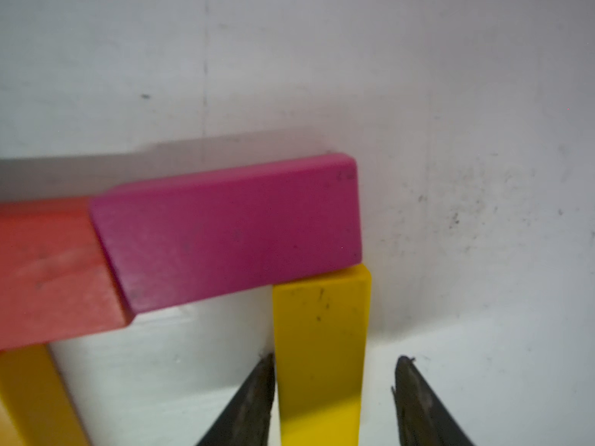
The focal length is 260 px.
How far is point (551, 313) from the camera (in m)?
0.122
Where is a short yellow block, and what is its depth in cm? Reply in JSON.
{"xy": [320, 333], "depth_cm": 7.4}
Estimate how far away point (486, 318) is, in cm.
11.2
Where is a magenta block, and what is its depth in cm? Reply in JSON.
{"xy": [230, 231], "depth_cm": 5.8}
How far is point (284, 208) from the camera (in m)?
0.059
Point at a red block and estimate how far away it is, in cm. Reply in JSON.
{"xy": [28, 270], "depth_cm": 5.1}
